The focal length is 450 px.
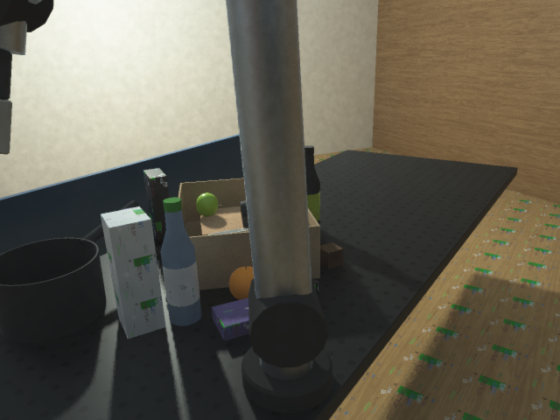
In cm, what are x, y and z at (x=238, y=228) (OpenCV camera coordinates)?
(-10.3, 4.7, 109.5)

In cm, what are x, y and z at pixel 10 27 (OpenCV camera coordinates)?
(-30.9, -20.9, 49.6)

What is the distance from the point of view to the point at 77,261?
91.9 centimetres

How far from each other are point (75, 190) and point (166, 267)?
0.678 metres

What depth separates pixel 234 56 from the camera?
48.9 centimetres

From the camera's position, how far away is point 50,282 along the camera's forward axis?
2.414ft

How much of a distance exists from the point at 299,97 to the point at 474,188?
1169 mm

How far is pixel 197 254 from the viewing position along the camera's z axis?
89.3 cm

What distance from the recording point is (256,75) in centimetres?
47.9

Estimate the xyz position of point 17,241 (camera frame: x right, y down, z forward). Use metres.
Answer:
(-0.709, 0.087, 1.173)

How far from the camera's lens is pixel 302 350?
1.914ft

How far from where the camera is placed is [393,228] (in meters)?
1.202

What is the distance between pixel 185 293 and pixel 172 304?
0.112 feet

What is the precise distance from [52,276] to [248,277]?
42.7cm

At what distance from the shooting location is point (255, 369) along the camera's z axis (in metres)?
0.638

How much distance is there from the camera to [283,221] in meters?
0.538

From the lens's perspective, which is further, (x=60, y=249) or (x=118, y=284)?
(x=60, y=249)

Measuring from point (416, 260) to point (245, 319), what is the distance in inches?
17.91

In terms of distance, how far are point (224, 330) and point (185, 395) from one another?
0.135 m
